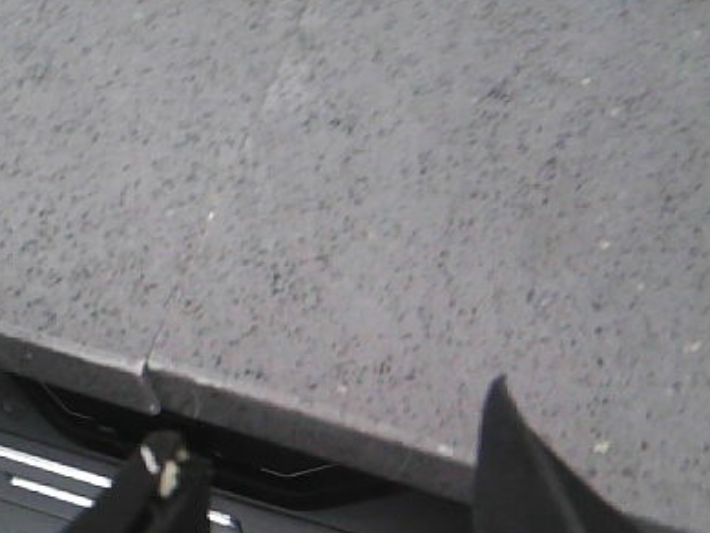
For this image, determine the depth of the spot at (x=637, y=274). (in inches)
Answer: Approximately 12.0 in
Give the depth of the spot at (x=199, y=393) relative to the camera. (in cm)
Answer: Approximately 28.3 cm
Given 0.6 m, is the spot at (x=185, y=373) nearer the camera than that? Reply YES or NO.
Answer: YES
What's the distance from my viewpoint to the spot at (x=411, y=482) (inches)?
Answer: Approximately 11.4 in
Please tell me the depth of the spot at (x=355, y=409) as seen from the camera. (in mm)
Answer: Approximately 276 mm
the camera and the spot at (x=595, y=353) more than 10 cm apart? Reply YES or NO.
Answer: YES
